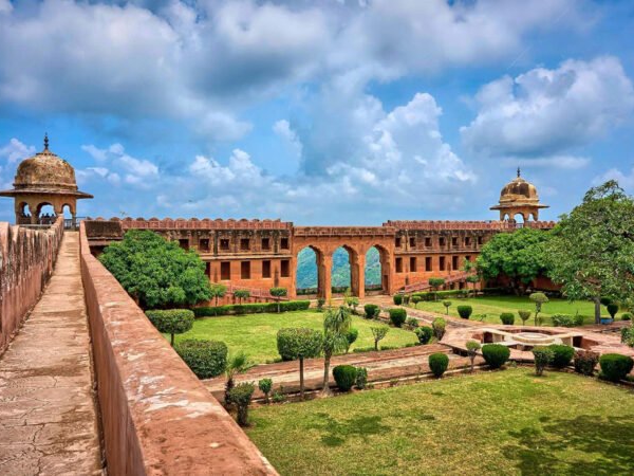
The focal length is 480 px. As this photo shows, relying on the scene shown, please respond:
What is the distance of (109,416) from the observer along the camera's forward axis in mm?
2666

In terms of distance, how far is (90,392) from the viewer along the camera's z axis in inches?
159

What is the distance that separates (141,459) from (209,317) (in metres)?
29.1

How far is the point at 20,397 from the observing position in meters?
3.89

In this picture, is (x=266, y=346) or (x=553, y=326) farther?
(x=553, y=326)

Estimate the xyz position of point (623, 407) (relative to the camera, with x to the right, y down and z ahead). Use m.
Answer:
(8.80, 4.87, 13.93)

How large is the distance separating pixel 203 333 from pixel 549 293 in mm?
27029

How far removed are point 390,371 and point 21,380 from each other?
45.6 feet

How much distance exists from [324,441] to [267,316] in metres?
18.4

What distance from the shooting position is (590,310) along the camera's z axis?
100 ft

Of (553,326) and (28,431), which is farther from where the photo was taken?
(553,326)

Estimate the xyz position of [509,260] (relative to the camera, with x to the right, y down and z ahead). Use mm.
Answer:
(14258, 1687, 35875)

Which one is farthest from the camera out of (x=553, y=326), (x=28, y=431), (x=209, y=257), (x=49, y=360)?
(x=209, y=257)

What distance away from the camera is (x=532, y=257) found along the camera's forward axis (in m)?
34.7

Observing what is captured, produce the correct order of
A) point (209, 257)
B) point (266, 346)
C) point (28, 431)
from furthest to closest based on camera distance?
point (209, 257) > point (266, 346) > point (28, 431)

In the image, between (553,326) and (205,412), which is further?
(553,326)

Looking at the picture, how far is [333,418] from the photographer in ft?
43.1

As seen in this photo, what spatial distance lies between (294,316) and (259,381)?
14858mm

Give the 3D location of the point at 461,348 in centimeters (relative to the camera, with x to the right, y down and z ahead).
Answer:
(580, 444, 1949)

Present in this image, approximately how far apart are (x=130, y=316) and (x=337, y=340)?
12125 mm

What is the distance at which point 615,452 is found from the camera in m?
11.1

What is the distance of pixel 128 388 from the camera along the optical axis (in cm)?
185

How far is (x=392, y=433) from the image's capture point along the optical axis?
1214cm
